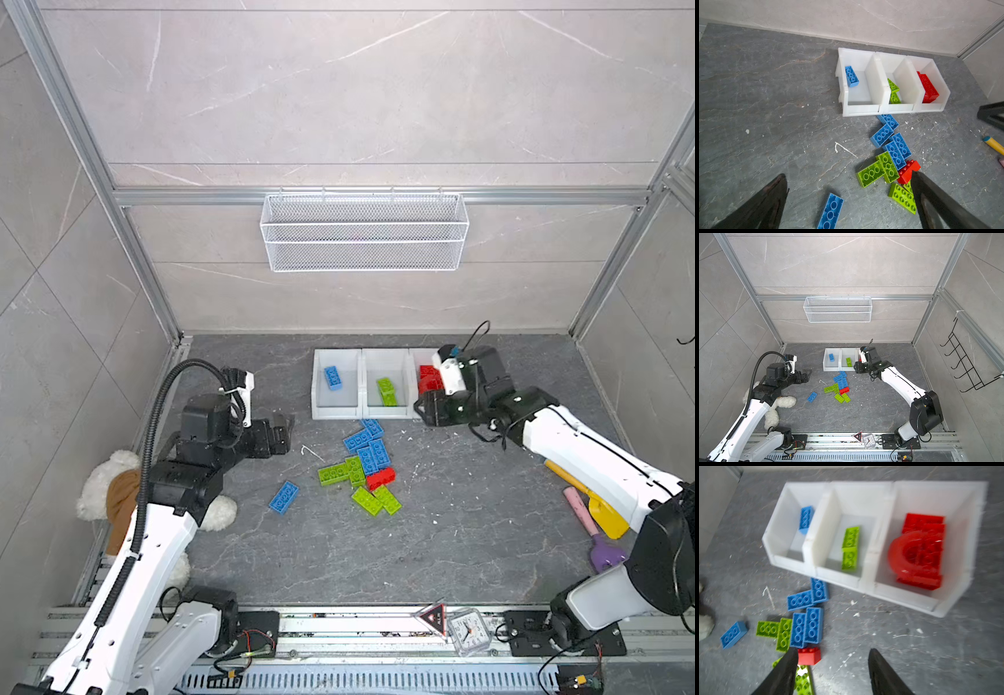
Counting only the direction the gripper points, the red bin located at 964,549 is ahead of the jaw tips by 103 mm.
The lateral shift required before the jaws line up with the red bin located at 964,549 is 173 mm right.
